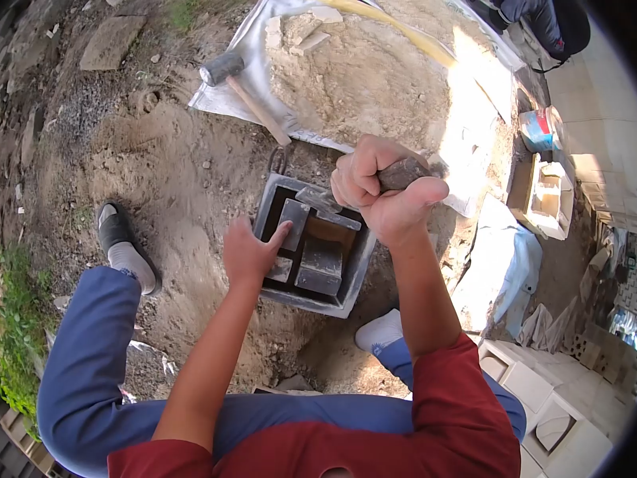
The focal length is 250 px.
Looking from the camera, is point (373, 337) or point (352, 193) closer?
point (352, 193)

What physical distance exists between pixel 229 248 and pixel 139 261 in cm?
25.9

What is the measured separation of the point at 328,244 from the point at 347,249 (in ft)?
0.157

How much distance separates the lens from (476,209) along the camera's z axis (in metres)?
0.698

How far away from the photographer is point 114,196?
1.565 ft

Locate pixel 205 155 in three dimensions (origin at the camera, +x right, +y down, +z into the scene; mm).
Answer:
(-274, -211, 535)

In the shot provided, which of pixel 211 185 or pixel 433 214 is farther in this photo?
pixel 433 214

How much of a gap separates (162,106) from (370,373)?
3.270ft

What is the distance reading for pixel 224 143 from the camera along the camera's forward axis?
1.752 feet

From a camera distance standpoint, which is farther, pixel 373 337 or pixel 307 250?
pixel 373 337

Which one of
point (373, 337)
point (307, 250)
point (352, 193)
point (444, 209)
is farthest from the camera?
point (444, 209)

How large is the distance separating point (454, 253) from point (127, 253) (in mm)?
911

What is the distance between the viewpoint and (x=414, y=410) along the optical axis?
0.251 meters

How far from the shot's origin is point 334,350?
2.190 feet

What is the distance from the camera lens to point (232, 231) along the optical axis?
1.475 ft

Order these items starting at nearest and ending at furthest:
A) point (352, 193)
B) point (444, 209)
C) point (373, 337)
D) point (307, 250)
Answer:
point (352, 193), point (307, 250), point (373, 337), point (444, 209)

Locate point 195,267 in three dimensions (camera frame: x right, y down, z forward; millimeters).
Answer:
(-311, 71, 568)

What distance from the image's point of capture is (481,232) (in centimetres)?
70.6

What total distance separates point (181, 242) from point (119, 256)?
17.0 centimetres

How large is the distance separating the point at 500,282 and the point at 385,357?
23.59 inches

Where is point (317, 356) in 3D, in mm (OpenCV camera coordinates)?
(2, 340, 655)

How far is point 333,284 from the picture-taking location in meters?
0.495

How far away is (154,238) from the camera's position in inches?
20.95
